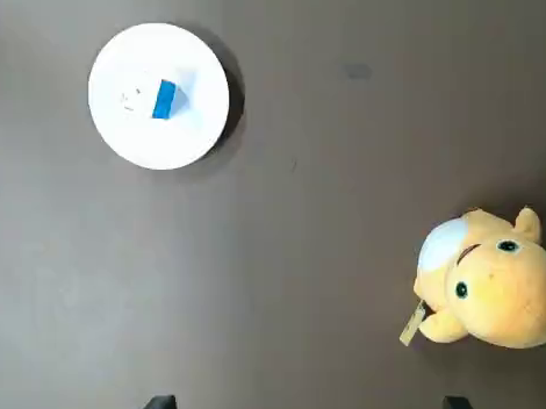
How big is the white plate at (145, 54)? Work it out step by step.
Real size: about 18.5 cm
Opposite edges: (158, 23), (158, 169)
Size in pixels = 169 - 23 = 146 px
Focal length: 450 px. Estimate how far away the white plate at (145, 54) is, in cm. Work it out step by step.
Distance from the camera = focal length * real size / size in pixels = 450 * 18.5 / 146 = 57.0 cm
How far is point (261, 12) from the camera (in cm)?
58.2
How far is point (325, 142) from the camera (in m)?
0.606
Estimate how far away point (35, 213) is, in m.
0.623
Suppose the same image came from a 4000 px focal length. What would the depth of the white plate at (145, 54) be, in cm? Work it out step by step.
Distance from the camera = focal length * real size / size in pixels = 4000 * 18.5 / 146 = 506.8 cm
